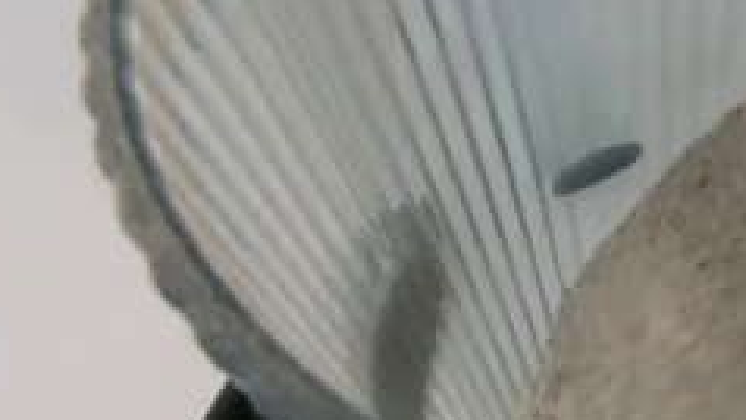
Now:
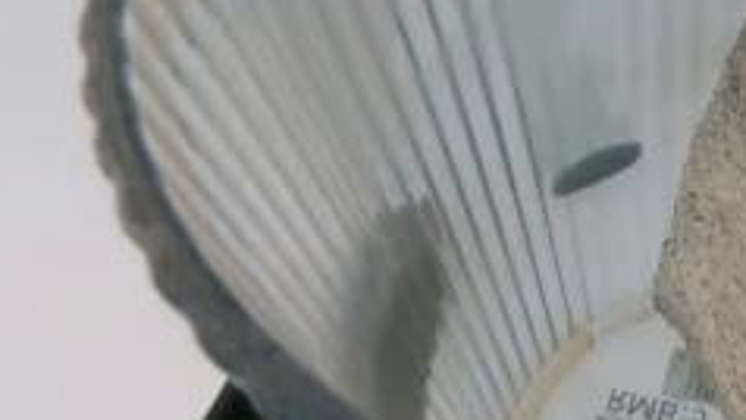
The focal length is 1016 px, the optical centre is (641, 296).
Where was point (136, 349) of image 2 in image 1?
out of view
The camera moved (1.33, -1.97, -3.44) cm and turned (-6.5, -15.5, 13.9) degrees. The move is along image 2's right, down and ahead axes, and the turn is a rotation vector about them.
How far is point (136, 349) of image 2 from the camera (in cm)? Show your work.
In image 1: out of view, so can't triangulate
Estimated depth ≈ 43.5 cm
